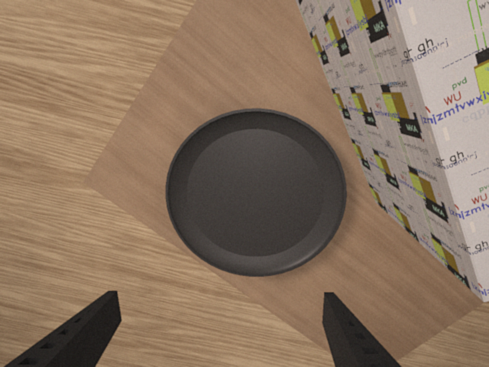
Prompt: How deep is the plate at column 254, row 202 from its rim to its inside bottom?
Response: 10 mm.

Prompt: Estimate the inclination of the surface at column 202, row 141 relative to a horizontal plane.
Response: 24 deg.

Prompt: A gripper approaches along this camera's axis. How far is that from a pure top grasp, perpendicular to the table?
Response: 19 deg.

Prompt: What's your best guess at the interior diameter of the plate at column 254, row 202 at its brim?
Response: 178 mm.

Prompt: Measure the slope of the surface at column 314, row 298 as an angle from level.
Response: 0 deg.

